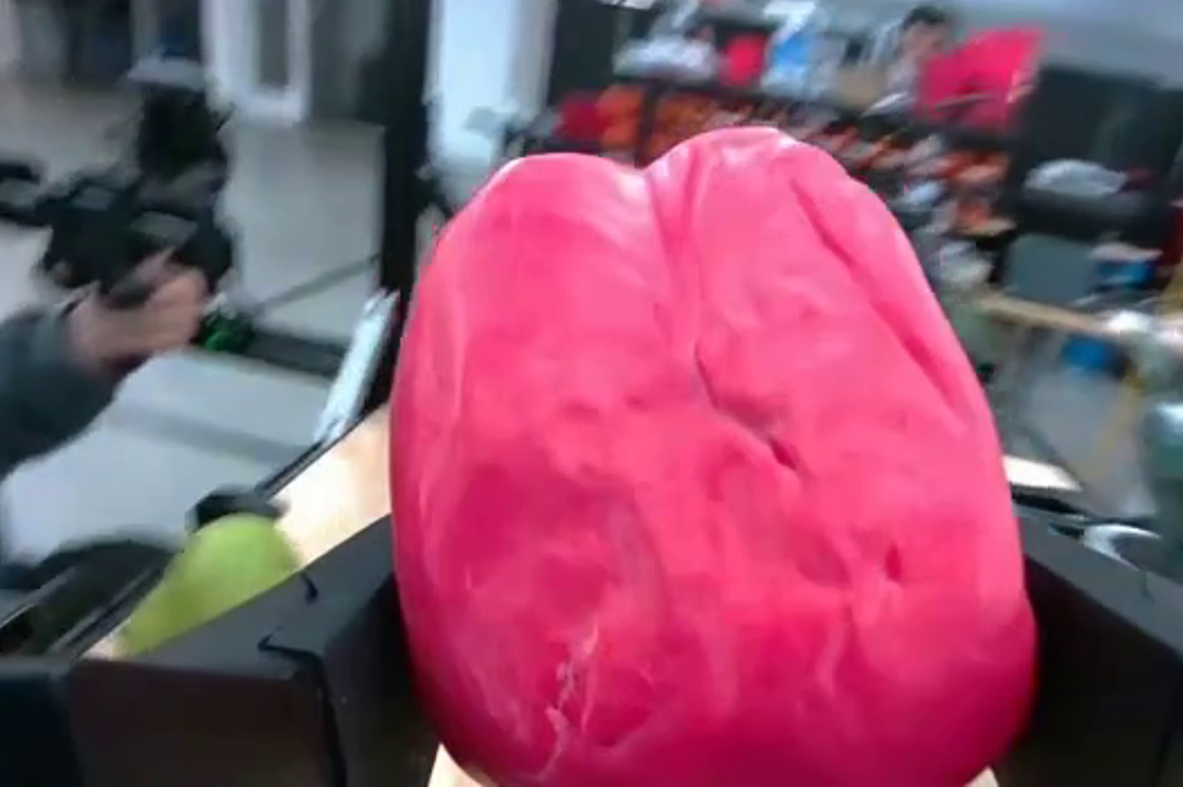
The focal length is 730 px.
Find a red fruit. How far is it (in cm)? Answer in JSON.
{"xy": [714, 594], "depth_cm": 6.5}
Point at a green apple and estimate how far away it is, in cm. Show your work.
Position in the image: (239, 561)
Endpoints: (137, 607), (282, 535)
Span in pixels = sqrt((282 - 137)^2 + (607 - 535)^2) = 162 px
Real span ≈ 9.4 cm
Distance from the camera = focal length * real span / span in pixels = 730 * 9.4 / 162 = 42.4 cm
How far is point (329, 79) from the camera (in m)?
4.819
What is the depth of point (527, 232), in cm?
7.8
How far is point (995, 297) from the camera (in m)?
2.078
